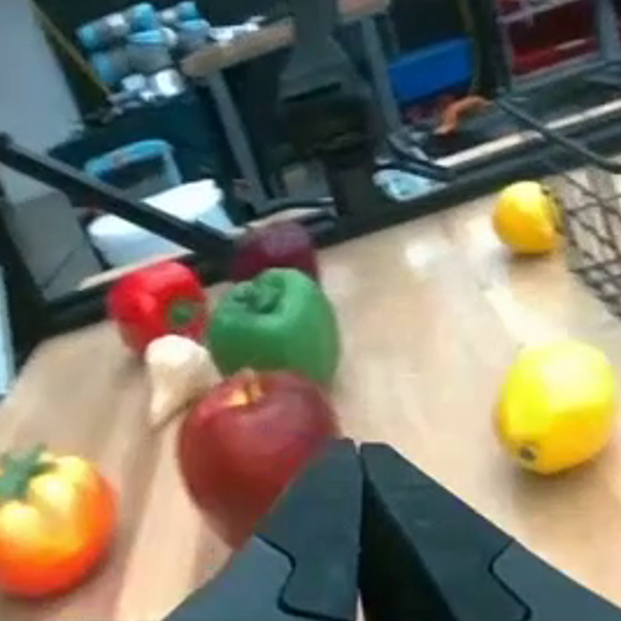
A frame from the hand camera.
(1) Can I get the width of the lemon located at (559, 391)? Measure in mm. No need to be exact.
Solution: 50
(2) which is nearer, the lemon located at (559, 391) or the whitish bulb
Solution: lemon
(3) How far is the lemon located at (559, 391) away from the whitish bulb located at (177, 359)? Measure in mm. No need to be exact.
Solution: 278
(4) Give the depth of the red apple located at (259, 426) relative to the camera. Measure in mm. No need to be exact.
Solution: 317
